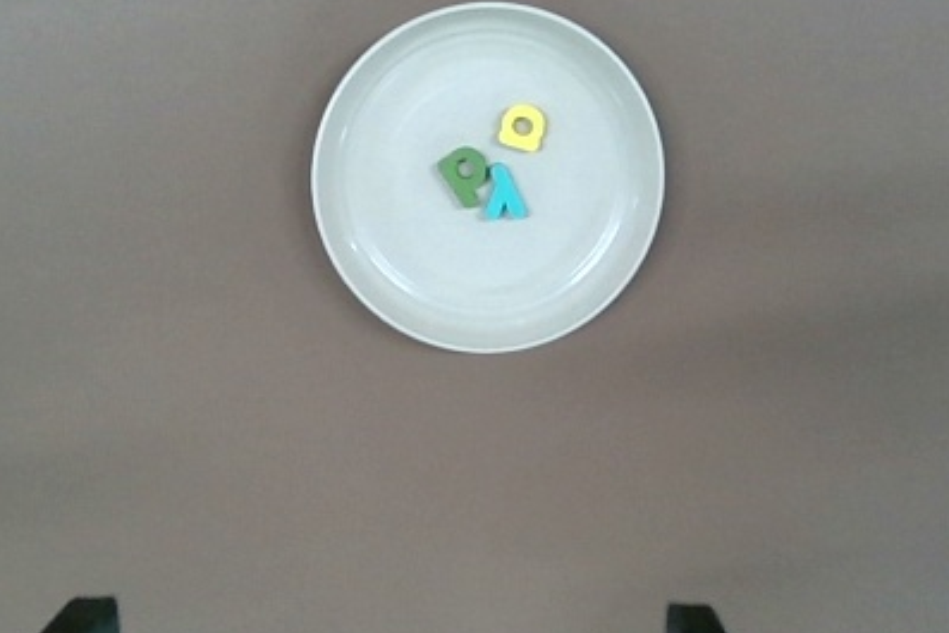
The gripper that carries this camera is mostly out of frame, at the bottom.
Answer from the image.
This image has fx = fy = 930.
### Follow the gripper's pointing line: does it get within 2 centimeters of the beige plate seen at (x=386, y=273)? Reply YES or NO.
NO

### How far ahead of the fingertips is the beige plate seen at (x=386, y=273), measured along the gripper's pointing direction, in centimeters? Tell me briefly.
Approx. 38.8 centimeters.

